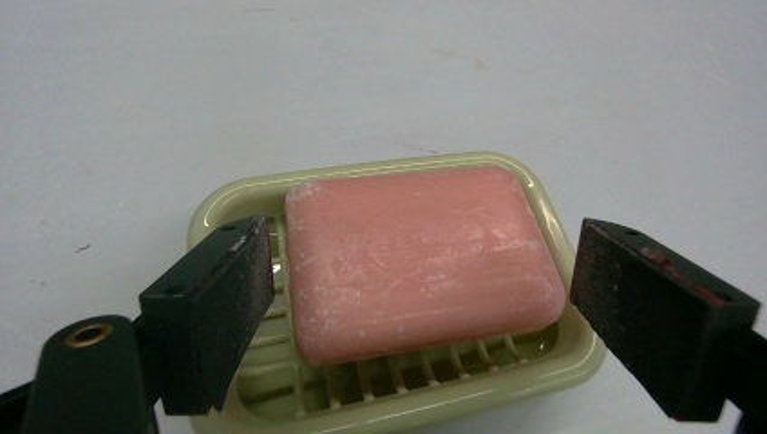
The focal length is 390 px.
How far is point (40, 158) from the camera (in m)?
0.16
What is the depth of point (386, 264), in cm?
10.6
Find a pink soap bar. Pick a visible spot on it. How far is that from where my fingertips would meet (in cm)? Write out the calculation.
Where the fingertips would meet: at (417, 243), depth ~ 11.4 cm
Pink soap bar: at (424, 268), depth ~ 10.6 cm
Ahead = object depth - fingertip depth = 10.6 - 11.4 = -0.8 cm
Right of the fingertips ~ 0.1 cm
Down from the fingertips ~ 0.6 cm
Distance = sqrt(ahead**2 + right**2 + down**2) = sqrt((-0.8)**2 + 0.1**2 + 0.6**2) = 1.0 cm
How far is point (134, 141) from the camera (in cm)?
17.0
